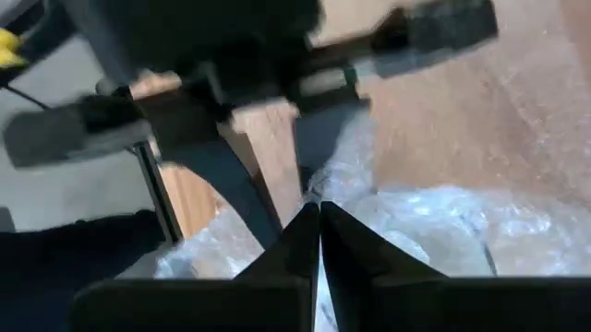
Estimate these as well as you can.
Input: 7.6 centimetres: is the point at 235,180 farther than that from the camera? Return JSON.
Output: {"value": true}
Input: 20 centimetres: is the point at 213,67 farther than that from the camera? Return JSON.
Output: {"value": false}
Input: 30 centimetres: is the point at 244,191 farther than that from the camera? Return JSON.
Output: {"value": false}
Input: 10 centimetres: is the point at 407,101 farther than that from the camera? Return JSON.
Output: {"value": true}
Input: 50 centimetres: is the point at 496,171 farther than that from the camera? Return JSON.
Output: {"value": false}
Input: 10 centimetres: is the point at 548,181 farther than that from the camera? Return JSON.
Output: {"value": true}
